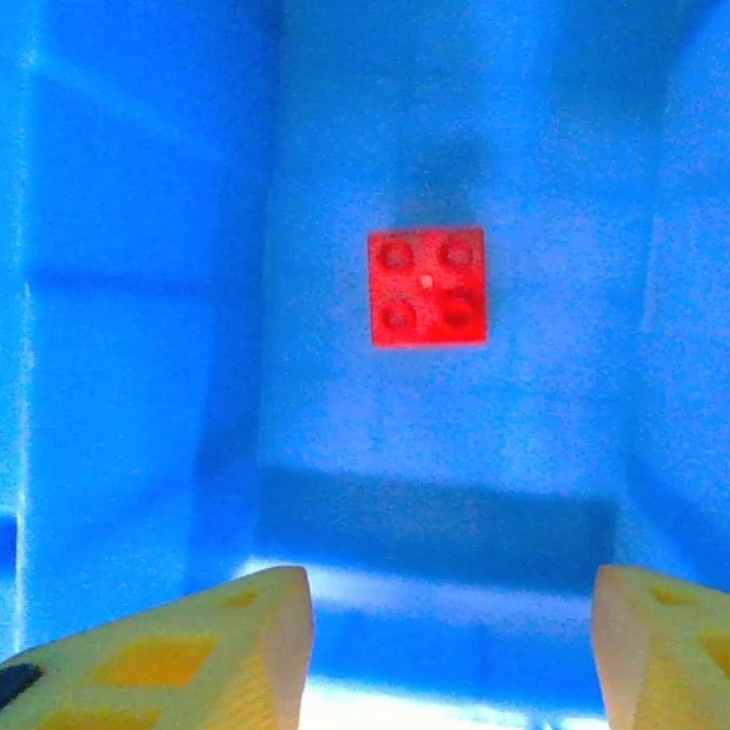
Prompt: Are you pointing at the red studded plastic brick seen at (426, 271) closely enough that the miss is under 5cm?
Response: yes

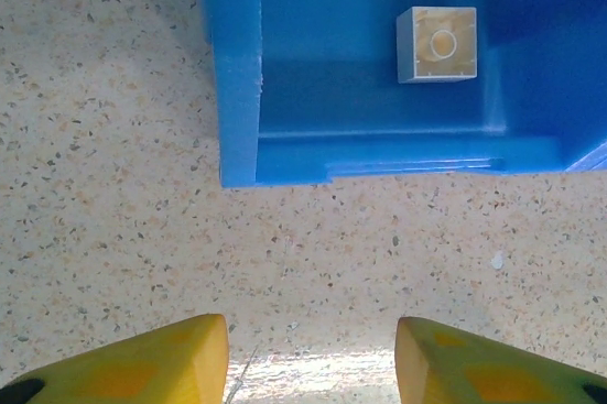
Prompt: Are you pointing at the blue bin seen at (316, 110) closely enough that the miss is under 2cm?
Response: yes

